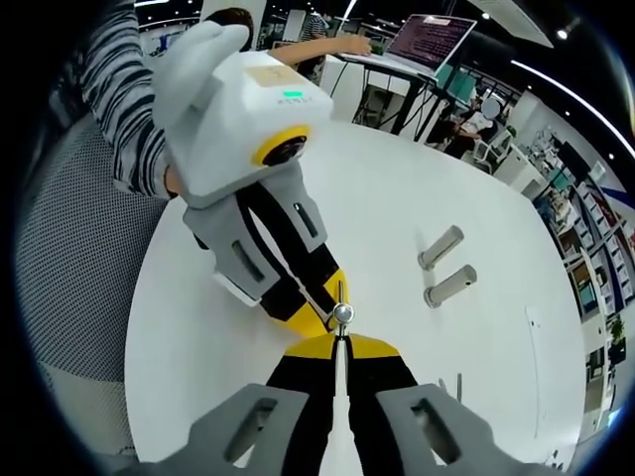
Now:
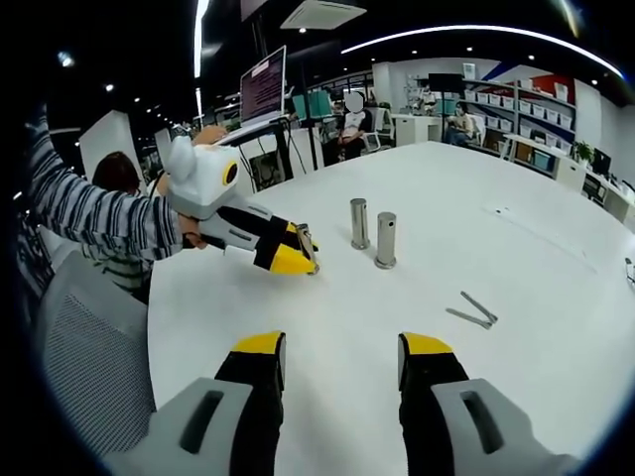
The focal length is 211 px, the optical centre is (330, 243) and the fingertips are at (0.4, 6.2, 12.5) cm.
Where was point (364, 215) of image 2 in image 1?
[451, 247]
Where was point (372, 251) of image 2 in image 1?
[430, 279]
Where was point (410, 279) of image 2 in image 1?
[440, 330]
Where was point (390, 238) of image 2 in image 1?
[455, 289]
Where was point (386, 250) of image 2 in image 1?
[443, 293]
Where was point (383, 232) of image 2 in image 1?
[455, 280]
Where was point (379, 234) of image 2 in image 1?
[451, 278]
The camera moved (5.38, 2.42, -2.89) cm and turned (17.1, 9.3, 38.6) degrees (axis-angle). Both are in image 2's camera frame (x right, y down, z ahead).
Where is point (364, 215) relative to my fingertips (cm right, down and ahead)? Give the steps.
In image 1: (451, 247)
Lens distortion: too large to triangulate
Depth by eye ≈ 25.2 cm
Right of the camera = (x - centre x) × depth / focal length = (364 - 330) × 25.2 / 211 = 4.1 cm
Down from the camera = (y - centre y) × depth / focal length = (215 - 243) × 25.2 / 211 = -3.3 cm
From the fingertips = (right, down, depth) - fingertips = (4.1, -3.3, 25.2) - (0.4, 6.2, 12.5) = (3.7, -9.5, 12.7) cm
Between the fingers? no
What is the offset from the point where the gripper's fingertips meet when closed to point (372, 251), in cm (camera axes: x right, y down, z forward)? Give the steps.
In image 1: (430, 279)
Lens distortion: too large to triangulate
Depth by eye ≈ 27.0 cm
Right of the camera = (x - centre x) × depth / focal length = (372 - 330) × 27.0 / 211 = 5.4 cm
Down from the camera = (y - centre y) × depth / focal length = (251 - 243) × 27.0 / 211 = 1.0 cm
From the fingertips = (right, down, depth) - fingertips = (5.4, 1.0, 27.0) - (0.4, 6.2, 12.5) = (5.0, -5.2, 14.5) cm
Between the fingers? no
